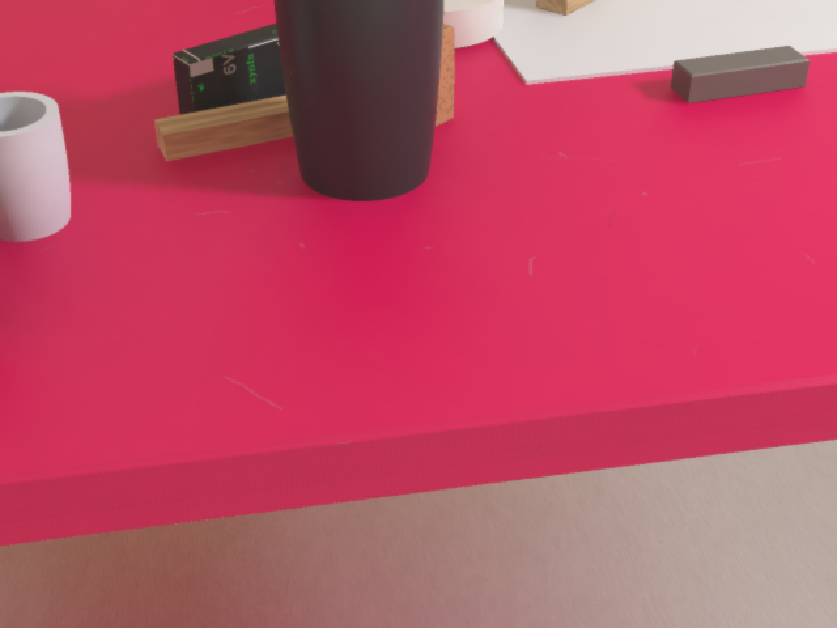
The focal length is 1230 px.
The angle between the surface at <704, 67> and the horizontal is 2°.
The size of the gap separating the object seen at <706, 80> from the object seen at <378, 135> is 127 millimetres.
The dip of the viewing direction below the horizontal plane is 35°.
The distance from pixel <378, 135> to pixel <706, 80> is 172 millimetres.
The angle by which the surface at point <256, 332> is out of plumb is 90°.
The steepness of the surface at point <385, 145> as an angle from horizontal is 84°.
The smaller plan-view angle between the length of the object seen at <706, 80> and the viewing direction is 73°.
